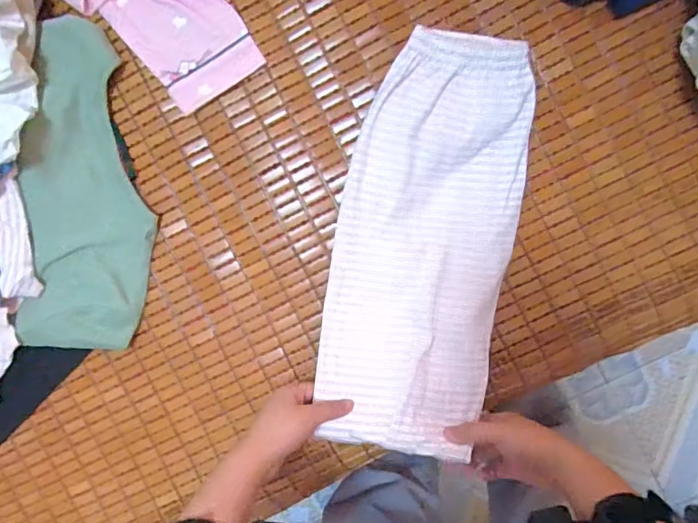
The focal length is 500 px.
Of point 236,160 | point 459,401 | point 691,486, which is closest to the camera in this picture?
point 459,401

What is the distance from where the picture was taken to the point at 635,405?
1.06 metres

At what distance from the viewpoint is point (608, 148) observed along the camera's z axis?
0.53 meters

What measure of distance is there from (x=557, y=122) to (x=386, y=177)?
0.19 meters

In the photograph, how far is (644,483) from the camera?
1.09 metres

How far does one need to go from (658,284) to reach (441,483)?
776 mm

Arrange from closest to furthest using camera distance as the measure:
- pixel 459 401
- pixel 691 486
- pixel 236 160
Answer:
1. pixel 459 401
2. pixel 236 160
3. pixel 691 486

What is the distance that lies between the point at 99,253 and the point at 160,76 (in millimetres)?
209

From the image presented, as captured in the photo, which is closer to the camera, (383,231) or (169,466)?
(383,231)

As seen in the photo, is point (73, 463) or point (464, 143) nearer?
point (464, 143)

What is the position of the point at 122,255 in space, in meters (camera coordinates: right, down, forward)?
(-0.254, -0.006, 0.558)

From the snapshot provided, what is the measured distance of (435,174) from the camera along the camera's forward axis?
1.700 feet

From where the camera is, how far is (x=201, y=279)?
0.57 meters

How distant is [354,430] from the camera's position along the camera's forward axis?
0.51 m

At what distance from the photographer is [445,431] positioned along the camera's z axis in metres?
0.51

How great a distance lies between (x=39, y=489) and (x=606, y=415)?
1.03 m

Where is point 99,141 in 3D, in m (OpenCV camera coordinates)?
(-0.280, -0.135, 0.558)

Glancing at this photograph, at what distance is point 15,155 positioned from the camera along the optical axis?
505 millimetres

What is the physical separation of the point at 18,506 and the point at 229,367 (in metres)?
0.33

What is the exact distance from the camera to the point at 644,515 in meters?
0.38

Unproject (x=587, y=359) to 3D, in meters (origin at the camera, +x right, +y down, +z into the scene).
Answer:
(0.271, 0.112, 0.564)

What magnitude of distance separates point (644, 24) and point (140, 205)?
22.56 inches
